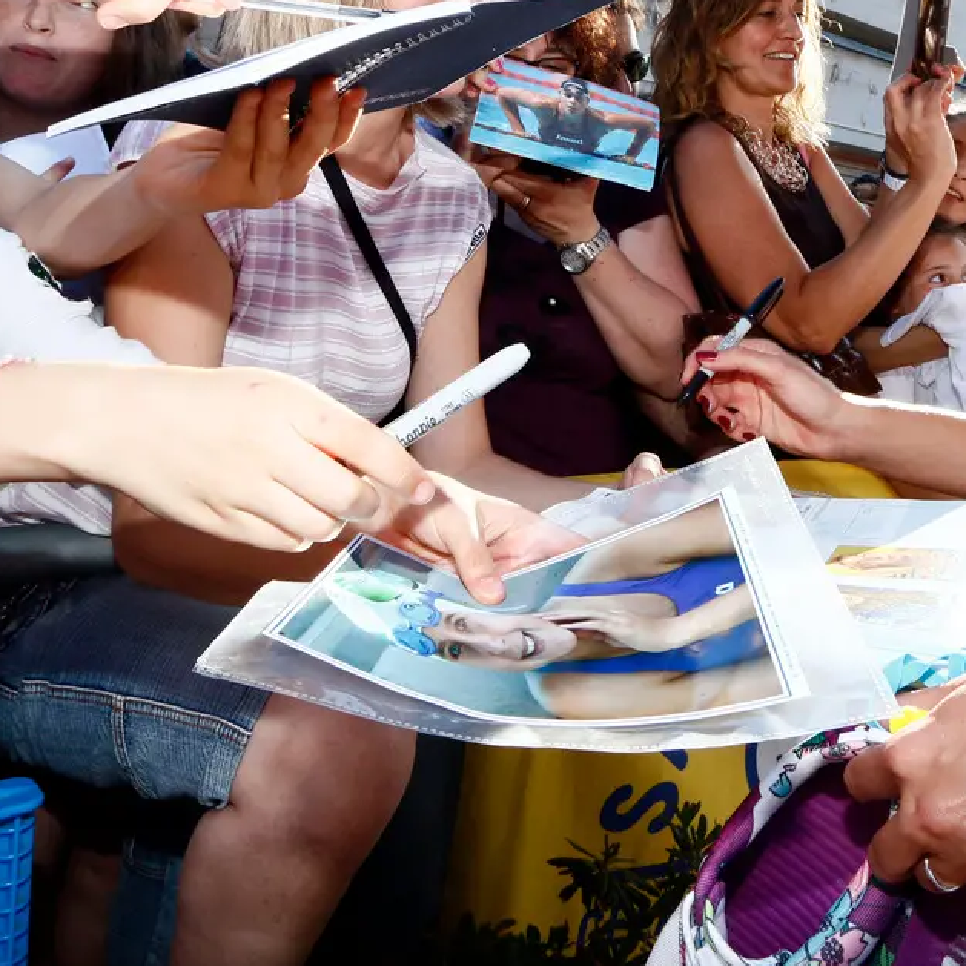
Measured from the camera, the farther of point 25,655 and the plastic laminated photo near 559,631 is point 25,655.
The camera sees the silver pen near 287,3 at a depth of 61.8 centimetres.
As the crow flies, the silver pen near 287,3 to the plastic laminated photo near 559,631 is 28.1 centimetres.
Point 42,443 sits 51.7 centimetres from the camera.
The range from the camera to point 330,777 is 69.6 centimetres.
